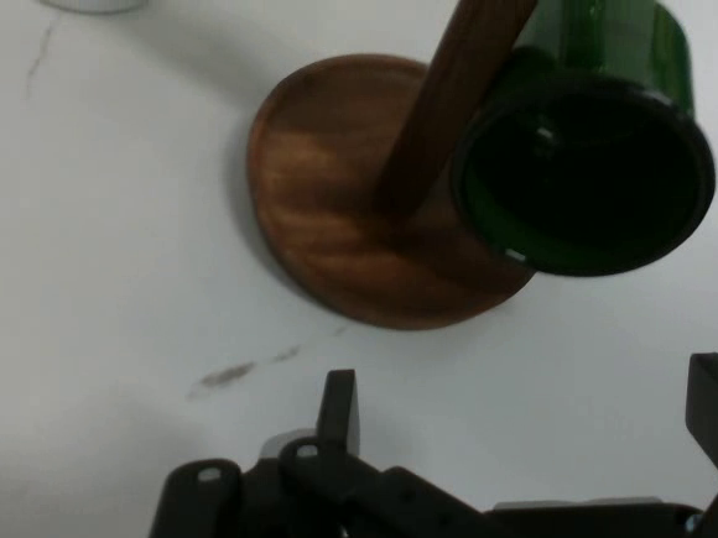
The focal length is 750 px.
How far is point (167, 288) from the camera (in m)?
0.30
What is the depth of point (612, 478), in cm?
32.8
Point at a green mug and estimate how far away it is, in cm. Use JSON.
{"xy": [584, 166], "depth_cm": 32.6}
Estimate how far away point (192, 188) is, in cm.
32.2
